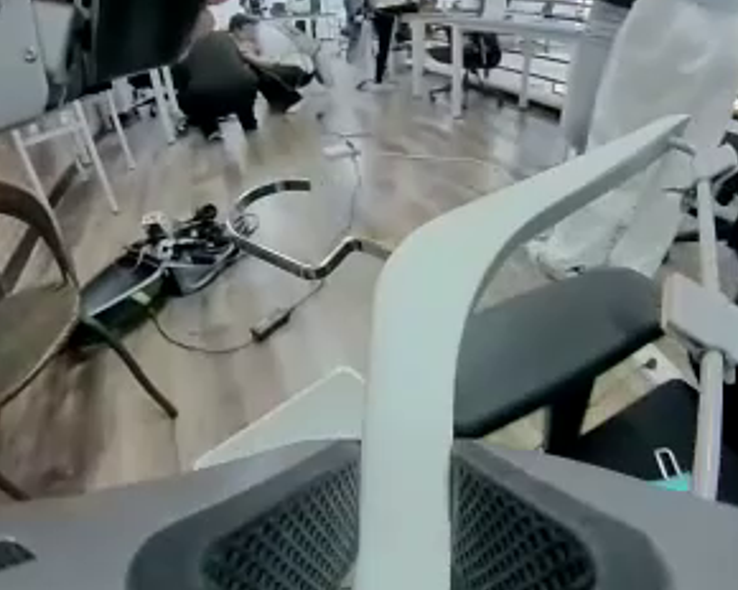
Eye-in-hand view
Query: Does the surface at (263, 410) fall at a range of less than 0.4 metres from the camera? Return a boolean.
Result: False
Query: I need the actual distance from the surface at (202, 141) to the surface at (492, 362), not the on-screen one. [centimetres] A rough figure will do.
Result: 309 centimetres
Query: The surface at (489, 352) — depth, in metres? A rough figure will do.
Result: 0.26 metres
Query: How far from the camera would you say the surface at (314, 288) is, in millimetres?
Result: 1323 millimetres
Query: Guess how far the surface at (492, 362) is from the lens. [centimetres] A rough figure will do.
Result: 25 centimetres
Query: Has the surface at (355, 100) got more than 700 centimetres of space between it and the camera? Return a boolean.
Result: False
